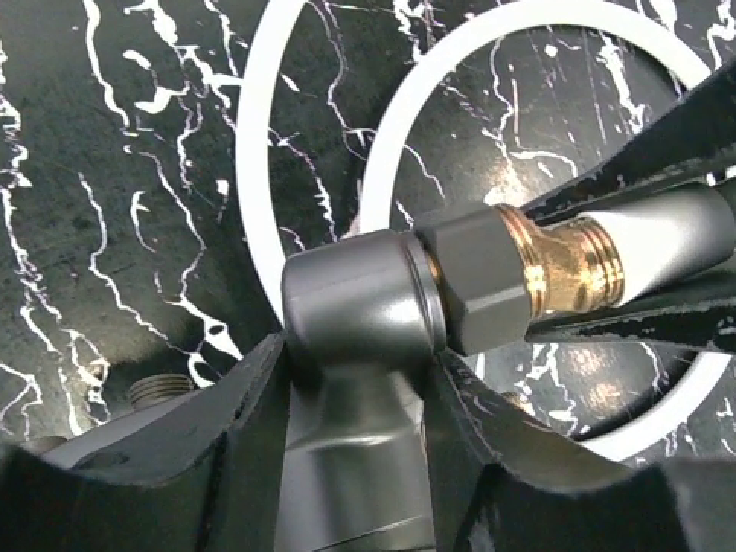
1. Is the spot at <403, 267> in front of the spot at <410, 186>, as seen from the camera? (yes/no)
Yes
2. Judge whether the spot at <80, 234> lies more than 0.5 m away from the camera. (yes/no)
No
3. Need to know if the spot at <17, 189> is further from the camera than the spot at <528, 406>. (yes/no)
No
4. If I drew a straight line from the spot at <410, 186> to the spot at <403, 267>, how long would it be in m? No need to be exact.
Around 0.19 m
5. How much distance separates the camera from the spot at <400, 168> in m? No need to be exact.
Around 0.30 m
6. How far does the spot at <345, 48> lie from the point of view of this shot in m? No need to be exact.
Around 0.29 m
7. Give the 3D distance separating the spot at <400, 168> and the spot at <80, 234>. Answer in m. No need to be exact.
Around 0.15 m
